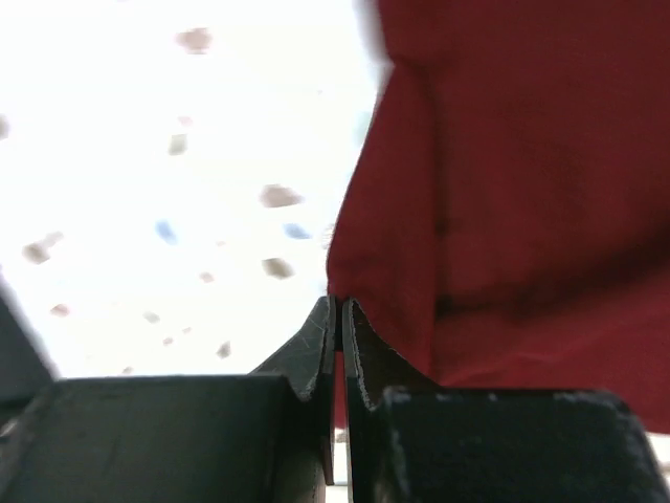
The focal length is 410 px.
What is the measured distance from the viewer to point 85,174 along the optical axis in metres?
0.206

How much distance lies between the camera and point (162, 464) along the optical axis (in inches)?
1.17

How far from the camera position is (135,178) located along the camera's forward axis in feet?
0.664

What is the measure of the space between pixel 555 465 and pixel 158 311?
0.246m

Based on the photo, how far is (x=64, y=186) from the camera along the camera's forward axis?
212 mm

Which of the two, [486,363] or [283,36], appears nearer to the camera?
[283,36]

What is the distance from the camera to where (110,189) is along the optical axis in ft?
0.682

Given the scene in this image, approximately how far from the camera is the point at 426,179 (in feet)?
0.545

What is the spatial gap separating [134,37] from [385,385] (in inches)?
7.01

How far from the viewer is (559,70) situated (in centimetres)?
14.9

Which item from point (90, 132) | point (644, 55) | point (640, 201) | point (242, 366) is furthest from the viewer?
point (242, 366)

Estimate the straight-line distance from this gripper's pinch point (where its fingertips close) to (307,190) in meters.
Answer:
0.066

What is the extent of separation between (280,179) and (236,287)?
68 millimetres

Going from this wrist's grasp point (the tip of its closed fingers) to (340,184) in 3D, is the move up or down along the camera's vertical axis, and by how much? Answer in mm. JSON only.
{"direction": "up", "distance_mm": 51}

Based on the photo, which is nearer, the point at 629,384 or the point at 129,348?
the point at 629,384

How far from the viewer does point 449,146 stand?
0.168 m

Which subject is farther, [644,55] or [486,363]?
[486,363]

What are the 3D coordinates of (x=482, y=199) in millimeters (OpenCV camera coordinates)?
(59, -25, 175)

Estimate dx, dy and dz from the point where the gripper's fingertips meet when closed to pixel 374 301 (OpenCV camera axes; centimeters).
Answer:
(1.3, -0.1, 1.3)

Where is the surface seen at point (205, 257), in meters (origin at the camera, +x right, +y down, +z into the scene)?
(-0.073, 0.000, 0.217)

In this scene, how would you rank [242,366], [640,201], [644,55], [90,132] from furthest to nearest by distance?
[242,366], [90,132], [640,201], [644,55]

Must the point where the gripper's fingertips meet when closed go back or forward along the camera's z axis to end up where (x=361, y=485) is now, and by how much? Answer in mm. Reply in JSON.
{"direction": "back", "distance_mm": 81}

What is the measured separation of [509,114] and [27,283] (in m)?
0.282

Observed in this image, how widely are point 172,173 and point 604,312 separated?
0.209m

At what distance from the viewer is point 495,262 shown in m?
0.186

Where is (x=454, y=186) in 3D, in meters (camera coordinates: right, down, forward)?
(0.047, -0.031, 0.175)

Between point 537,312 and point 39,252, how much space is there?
27.2 cm
